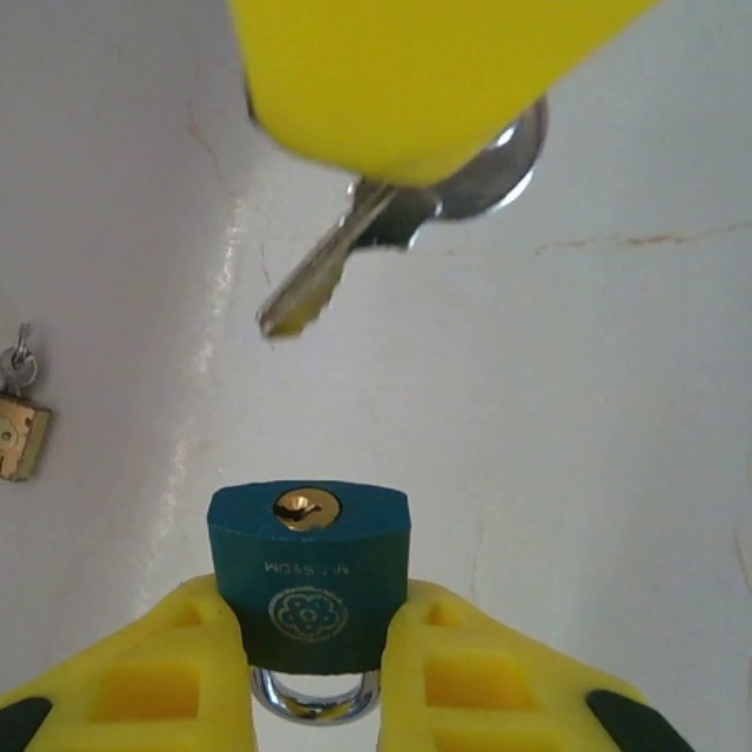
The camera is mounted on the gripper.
Making a two-panel strip of the small brass padlock at pixel (x=2, y=433) and the teal padlock at pixel (x=308, y=560) arranged as they are in the photo, which panel goes on the right, the small brass padlock at pixel (x=2, y=433) or the teal padlock at pixel (x=308, y=560)? the teal padlock
When the wrist drifts left in the image from above the teal padlock at pixel (x=308, y=560), is it going away from or toward the small brass padlock at pixel (x=2, y=433)? toward
